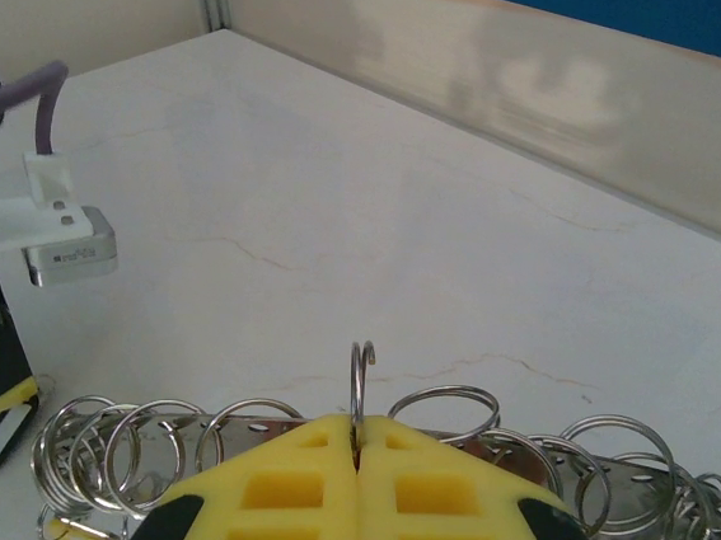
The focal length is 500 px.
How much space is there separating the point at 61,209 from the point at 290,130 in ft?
1.089

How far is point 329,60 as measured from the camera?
68.8 cm

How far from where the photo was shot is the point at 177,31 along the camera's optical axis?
78.0 cm

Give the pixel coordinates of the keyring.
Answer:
(359, 384)

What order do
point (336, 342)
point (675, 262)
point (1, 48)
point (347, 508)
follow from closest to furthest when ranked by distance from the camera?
point (347, 508) < point (336, 342) < point (675, 262) < point (1, 48)

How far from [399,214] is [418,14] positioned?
0.867 ft

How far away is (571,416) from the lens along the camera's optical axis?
0.312m

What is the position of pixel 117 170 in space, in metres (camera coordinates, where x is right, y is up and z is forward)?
(-0.241, 0.098, 0.487)

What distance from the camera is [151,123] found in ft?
1.817

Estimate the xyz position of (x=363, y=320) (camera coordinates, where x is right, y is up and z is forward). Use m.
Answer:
(0.002, -0.037, 0.362)

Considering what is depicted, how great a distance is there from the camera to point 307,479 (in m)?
0.072

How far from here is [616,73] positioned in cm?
45.4

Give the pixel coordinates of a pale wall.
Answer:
(520, 73)

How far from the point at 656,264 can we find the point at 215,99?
502 millimetres

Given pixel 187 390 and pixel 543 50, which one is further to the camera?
pixel 543 50

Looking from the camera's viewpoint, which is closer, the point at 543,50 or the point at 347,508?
the point at 347,508

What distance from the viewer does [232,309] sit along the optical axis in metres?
0.366

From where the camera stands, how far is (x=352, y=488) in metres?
0.067

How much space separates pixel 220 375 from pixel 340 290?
109 millimetres
